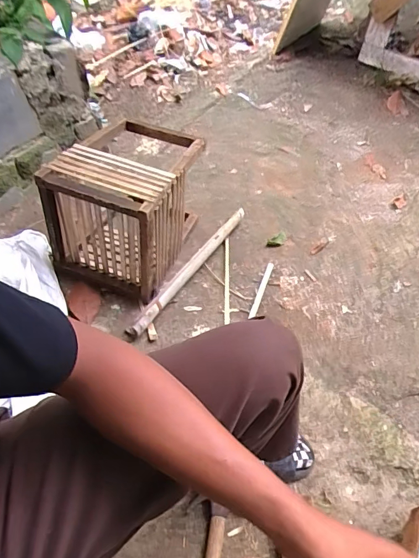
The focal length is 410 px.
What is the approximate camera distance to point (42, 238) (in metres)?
1.154

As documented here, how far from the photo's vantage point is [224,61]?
6.236ft

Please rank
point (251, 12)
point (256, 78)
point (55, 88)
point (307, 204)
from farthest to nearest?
1. point (251, 12)
2. point (256, 78)
3. point (307, 204)
4. point (55, 88)

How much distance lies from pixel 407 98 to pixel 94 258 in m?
1.573

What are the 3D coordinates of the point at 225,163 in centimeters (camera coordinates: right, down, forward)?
(5.6, -40.5, 147.6)

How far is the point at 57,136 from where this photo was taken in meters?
1.281

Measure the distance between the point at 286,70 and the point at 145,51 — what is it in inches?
25.31

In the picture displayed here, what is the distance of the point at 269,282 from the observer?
1178mm

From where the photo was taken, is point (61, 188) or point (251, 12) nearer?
point (61, 188)

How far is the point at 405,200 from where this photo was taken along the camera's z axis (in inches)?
56.94

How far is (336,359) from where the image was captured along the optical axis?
3.409 ft

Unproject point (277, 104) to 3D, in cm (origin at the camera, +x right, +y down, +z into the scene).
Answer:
(27.8, -71.3, 173.4)

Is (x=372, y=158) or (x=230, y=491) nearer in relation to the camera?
(x=230, y=491)

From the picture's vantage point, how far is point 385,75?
1.940 m

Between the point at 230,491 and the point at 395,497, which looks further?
the point at 395,497

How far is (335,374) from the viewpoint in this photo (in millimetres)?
1018

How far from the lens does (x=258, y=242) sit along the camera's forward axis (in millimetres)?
1269

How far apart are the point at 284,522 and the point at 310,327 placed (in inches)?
31.44

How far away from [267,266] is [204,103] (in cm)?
83.5

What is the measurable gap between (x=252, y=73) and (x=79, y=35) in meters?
0.748

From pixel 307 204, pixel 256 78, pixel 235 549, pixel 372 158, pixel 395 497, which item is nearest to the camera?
pixel 235 549

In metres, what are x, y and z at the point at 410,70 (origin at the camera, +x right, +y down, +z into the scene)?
(0.890, -0.922, 1.904)

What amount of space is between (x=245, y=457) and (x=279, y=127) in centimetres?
151.9
